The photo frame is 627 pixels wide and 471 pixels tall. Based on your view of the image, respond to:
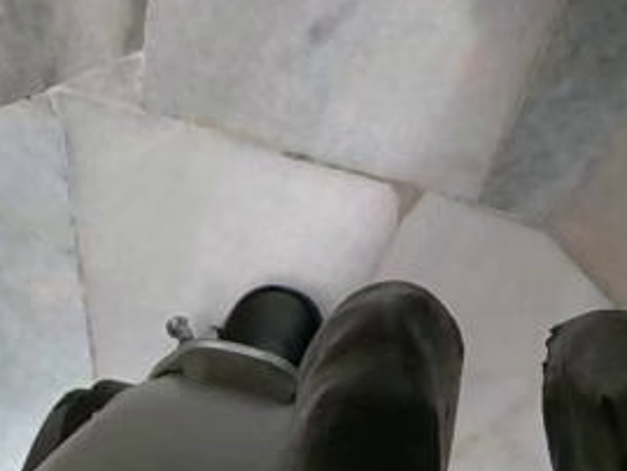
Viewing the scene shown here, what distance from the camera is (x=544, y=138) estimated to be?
635mm

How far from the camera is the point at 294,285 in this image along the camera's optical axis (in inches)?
25.39

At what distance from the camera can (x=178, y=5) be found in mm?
651

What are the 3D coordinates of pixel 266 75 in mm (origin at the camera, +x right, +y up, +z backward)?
(-30, 106, -647)

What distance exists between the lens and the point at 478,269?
638 mm

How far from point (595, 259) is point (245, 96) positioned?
0.861ft

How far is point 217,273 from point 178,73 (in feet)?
0.446

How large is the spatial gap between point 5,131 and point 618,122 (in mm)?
411

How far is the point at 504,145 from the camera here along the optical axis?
0.637 m

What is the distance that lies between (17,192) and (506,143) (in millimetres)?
329

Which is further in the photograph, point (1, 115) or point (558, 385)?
point (1, 115)

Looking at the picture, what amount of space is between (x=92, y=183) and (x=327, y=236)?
16.0cm

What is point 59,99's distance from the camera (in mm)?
655

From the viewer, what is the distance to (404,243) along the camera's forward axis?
64.1 cm

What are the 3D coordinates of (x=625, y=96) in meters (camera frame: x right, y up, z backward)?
(0.214, 0.096, -0.631)

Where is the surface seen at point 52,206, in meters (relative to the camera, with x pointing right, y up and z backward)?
(-0.172, 0.018, -0.655)

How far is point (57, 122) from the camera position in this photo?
2.150 feet

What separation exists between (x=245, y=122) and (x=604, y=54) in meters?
0.249

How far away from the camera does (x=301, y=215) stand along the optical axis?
0.645 meters
